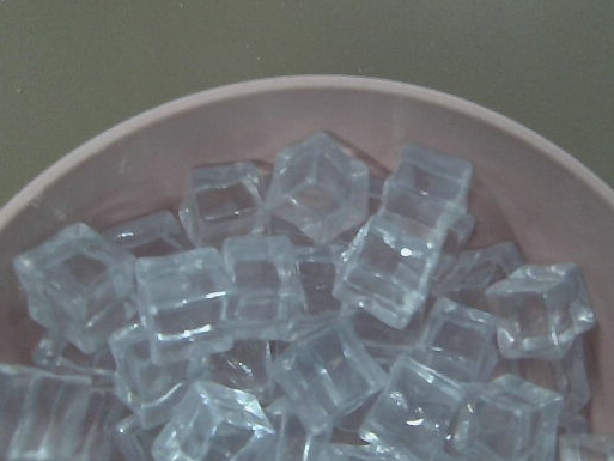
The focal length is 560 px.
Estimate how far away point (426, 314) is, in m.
0.172
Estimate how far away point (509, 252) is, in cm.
17.8
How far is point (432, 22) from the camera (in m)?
0.254
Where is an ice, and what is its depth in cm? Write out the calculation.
Position in the image: (77, 278)
Opposite edges: (28, 251), (129, 318)
Size in the image = √((129 - 28)² + (318 - 251)²) = 121 px
Real size ≈ 3.1 cm
Depth = focal length · real size / size in the image = 560 · 3.1 / 121 = 14.3 cm
